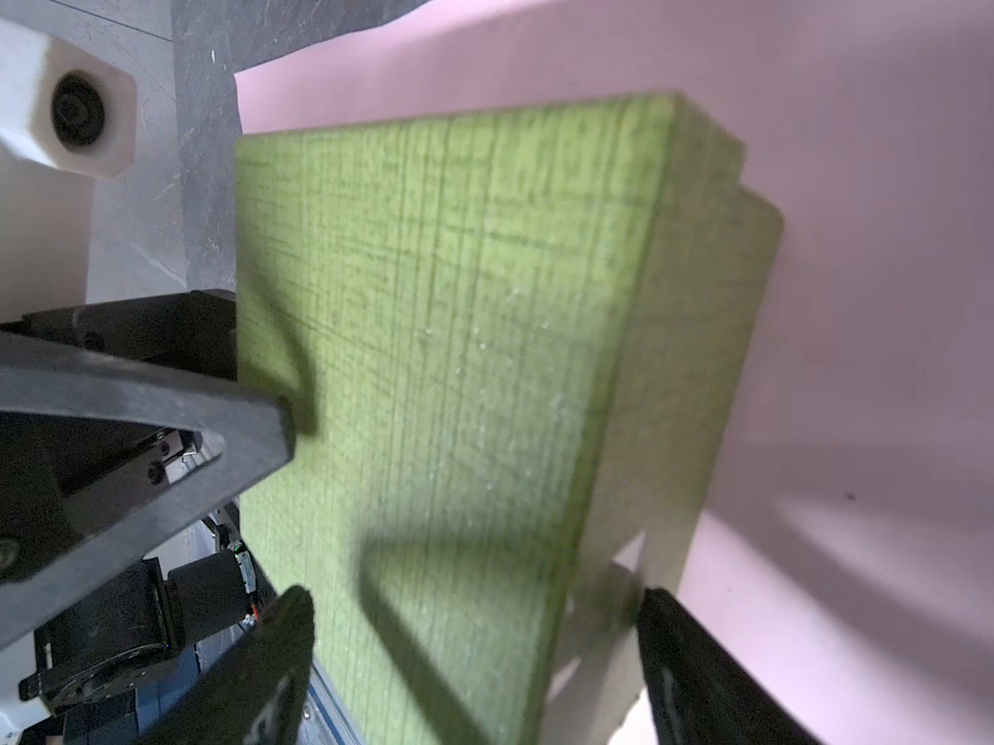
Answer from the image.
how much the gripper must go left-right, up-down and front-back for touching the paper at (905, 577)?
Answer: right 87 millimeters, up 12 millimeters, back 3 millimeters
